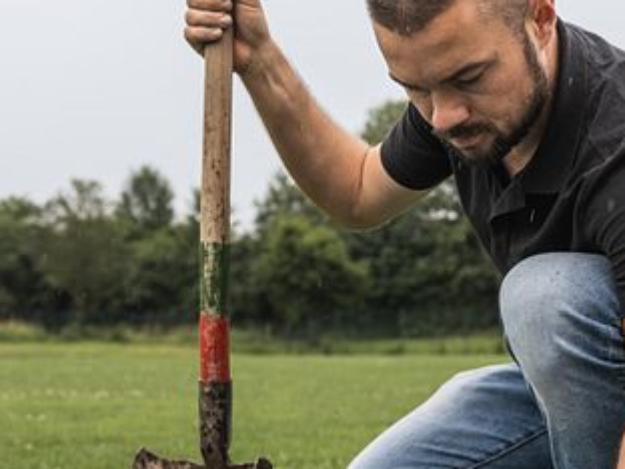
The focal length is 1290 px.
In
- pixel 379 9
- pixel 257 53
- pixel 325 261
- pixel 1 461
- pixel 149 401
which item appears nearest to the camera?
pixel 379 9

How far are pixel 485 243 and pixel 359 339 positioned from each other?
4976 centimetres

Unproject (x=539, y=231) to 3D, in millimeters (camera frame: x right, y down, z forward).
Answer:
(583, -8, 3290)

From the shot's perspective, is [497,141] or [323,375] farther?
[323,375]

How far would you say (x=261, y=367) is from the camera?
94.6ft

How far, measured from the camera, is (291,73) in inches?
163

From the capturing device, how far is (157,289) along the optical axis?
68.8 m

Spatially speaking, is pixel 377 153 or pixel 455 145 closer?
pixel 455 145

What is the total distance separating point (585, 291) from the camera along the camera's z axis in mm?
3090

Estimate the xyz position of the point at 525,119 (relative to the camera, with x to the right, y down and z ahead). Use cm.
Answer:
(51, -27, 306)

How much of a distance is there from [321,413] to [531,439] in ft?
31.4

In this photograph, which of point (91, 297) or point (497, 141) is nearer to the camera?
point (497, 141)

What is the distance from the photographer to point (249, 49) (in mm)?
4107

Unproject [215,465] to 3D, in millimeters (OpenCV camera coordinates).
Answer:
(-288, 686, 3816)

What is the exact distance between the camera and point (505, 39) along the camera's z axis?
288cm

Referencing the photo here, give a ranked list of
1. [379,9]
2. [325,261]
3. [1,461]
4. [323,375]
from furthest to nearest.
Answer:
[325,261], [323,375], [1,461], [379,9]

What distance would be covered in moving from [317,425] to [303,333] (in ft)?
147

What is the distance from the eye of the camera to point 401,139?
3.96m

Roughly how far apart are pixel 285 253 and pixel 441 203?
12731 mm

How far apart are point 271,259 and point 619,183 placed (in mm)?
60901

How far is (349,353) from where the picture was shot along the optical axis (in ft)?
161

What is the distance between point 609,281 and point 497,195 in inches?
18.4

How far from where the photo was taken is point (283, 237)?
64.2m
